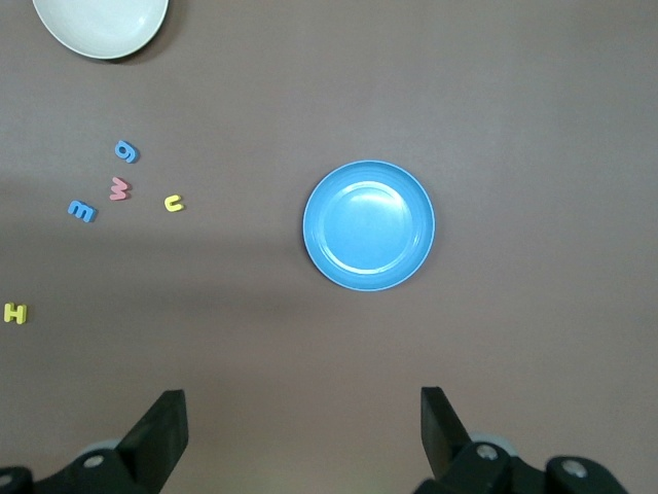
- the blue plate at column 368, row 223 camera distance: 61.3 cm
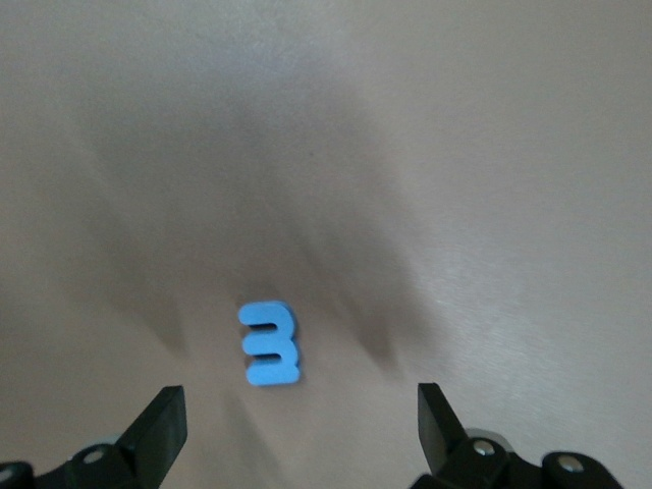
- the point at column 84, row 107 camera distance: 18.2 cm
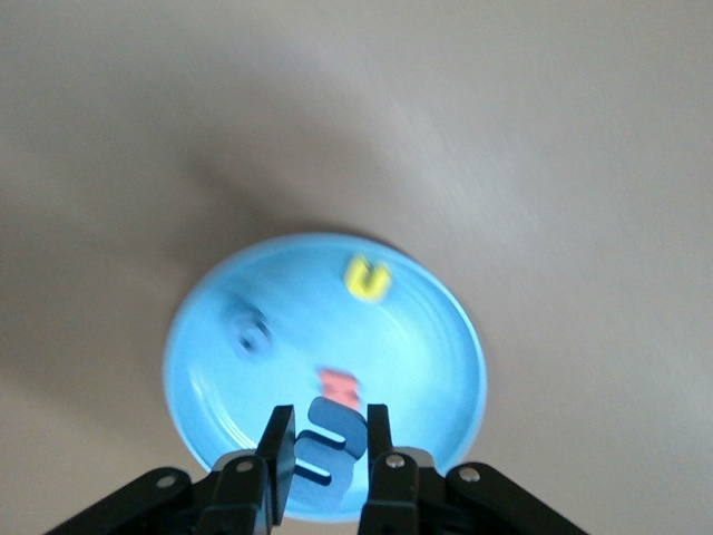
- the dark blue foam letter at column 325, row 445 camera distance: 14.2 cm
